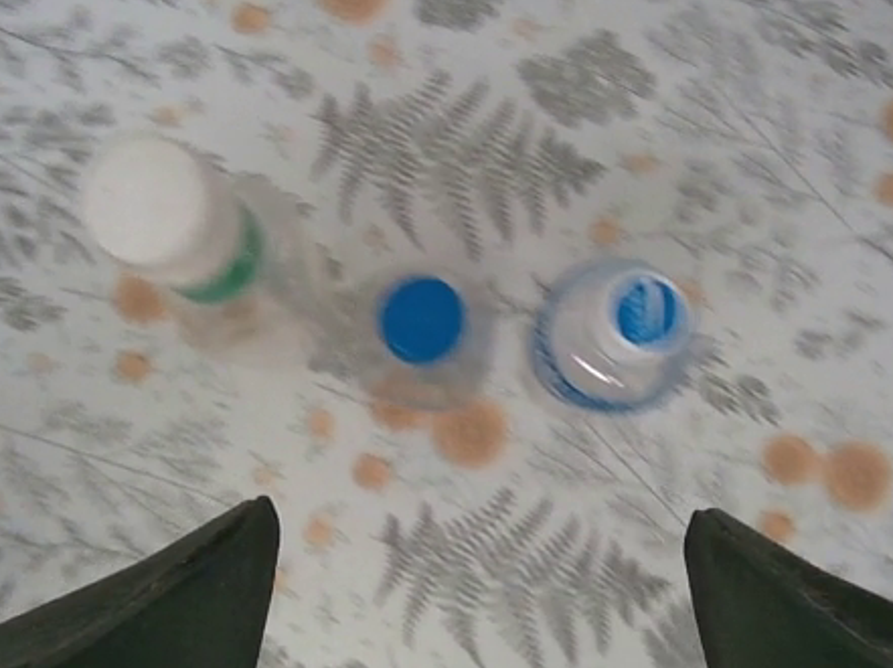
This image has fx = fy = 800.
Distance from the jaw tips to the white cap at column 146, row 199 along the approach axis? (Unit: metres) 0.111 metres
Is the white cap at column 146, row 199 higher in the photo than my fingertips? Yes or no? yes
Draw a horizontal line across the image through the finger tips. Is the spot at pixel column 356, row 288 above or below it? above
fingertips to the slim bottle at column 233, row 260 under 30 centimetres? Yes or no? yes
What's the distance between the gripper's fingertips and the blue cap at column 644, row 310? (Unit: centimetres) 15.0 centimetres
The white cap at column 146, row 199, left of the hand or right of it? left
